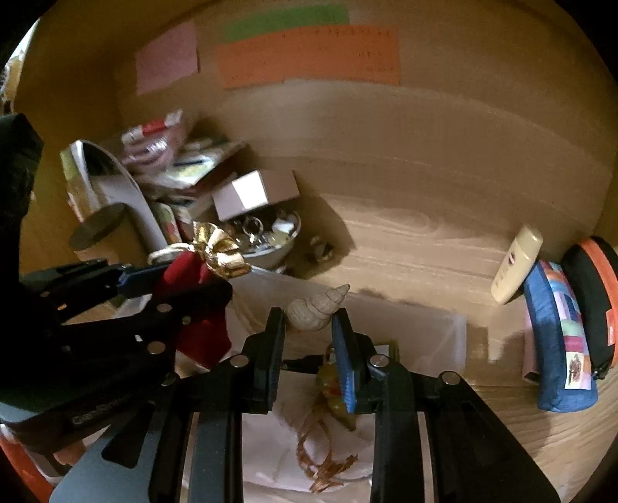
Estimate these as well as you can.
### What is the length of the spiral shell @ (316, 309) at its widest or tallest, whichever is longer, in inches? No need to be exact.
About 1 inch.

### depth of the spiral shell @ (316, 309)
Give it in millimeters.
About 113 millimeters.

